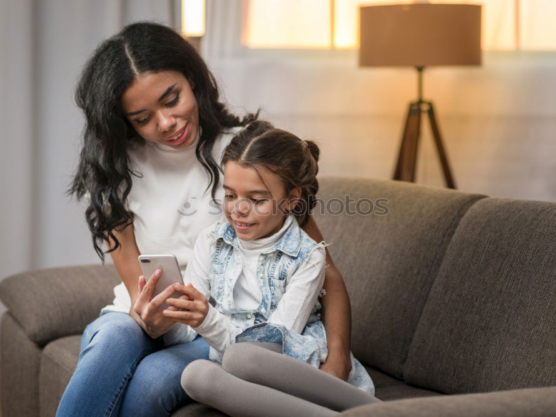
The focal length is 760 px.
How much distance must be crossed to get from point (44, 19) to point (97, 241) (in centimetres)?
95

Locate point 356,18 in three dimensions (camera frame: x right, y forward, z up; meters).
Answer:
(0.35, 3.39, 0.85)

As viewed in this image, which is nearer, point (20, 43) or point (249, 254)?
point (249, 254)

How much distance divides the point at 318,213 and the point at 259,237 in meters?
0.61

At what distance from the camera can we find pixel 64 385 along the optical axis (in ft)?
6.05

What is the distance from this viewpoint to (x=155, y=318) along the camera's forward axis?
4.82 feet

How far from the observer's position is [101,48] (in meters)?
1.71

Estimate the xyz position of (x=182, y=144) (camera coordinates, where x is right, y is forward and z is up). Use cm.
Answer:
(-22, 172, 15)

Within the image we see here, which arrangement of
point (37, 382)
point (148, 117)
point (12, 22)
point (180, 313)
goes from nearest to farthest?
point (180, 313) < point (148, 117) < point (37, 382) < point (12, 22)

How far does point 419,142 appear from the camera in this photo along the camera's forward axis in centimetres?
337

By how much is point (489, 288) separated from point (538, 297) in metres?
0.12

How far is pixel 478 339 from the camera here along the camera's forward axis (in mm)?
1548

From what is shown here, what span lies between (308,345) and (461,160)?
7.29ft

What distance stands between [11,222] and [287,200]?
6.60ft

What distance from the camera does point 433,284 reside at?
171 cm

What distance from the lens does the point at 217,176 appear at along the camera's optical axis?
174 centimetres

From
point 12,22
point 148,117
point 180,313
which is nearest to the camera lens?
point 180,313

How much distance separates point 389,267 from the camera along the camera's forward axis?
1832 millimetres

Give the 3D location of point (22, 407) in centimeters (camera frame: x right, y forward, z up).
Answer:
(-72, 214, -56)

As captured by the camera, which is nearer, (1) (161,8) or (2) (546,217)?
(2) (546,217)

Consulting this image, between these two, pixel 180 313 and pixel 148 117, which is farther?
pixel 148 117

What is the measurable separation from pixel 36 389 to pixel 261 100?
1.71m

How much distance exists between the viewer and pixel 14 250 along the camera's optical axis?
10.6 ft
